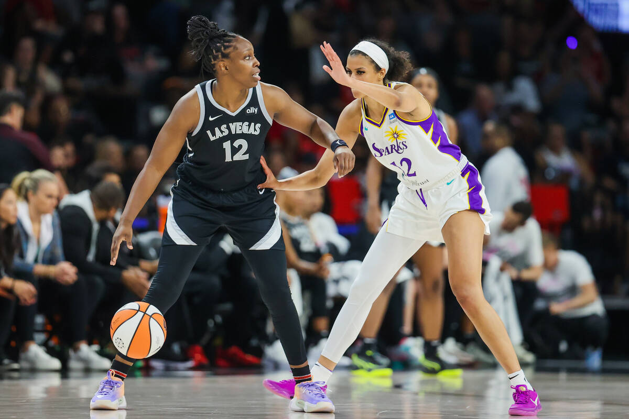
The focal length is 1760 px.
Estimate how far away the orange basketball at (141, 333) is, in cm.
885.9
